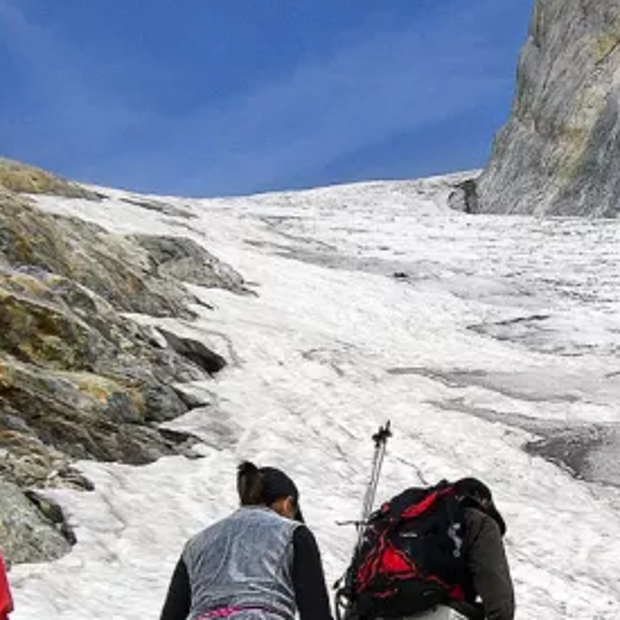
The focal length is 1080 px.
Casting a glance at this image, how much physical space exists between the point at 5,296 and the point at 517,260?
28.0 meters

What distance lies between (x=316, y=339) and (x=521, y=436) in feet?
29.9

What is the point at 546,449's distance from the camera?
19.5 metres

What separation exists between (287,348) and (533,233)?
27.4m

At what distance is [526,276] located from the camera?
40000mm

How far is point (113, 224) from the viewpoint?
40.9 m

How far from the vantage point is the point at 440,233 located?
167 feet

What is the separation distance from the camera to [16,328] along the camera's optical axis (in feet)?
61.7

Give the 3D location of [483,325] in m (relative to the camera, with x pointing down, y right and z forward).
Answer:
(0.53, 5.14, 32.10)

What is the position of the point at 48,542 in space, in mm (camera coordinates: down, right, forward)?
(2766, -3113, 12562)

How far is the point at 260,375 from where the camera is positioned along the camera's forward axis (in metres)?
23.7

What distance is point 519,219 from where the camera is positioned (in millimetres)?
56713

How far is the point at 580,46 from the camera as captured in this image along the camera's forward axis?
7313cm

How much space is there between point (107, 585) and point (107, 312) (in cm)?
1095

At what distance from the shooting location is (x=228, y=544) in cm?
530

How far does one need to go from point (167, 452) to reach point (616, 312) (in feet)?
64.8

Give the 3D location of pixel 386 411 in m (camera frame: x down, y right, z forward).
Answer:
(2.08, 1.55, 21.67)

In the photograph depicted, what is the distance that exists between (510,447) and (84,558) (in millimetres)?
9443
